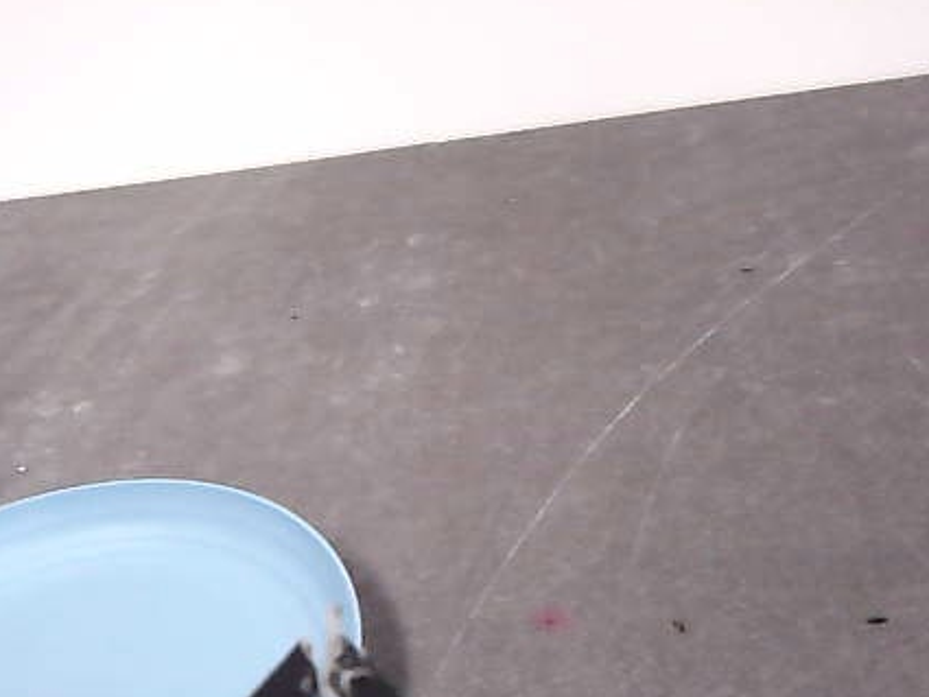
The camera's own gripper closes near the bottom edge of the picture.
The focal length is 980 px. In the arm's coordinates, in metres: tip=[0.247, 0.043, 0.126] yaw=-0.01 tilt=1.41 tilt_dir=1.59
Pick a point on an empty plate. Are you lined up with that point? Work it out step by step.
Empty plate: at (3, 674)
Where the gripper would land if lowered straight down: below the picture
Error right in the picture: about -0.121 m
Error up in the picture: about 0.141 m
Picture right, in the arm's axes = (cos(yaw), sin(yaw)) = (cos(-0.01), sin(-0.01)) = (1.000, -0.010)
Picture up, in the arm's axes = (-sin(yaw), cos(yaw)) = (0.010, 1.000)
Move = error right * picture right + error up * picture up = -0.121 * (1.000, -0.010) + 0.141 * (0.010, 1.000) = (-0.120, 0.142) m
Goal = tip + move = (0.247, 0.043) + (-0.120, 0.142) = (0.127, 0.185) m
Distance to move = sqrt((-0.120)^2 + 0.142^2) = 0.186 m
Lined up (within 0.02 m)? 0.186 >= 0.02, so no
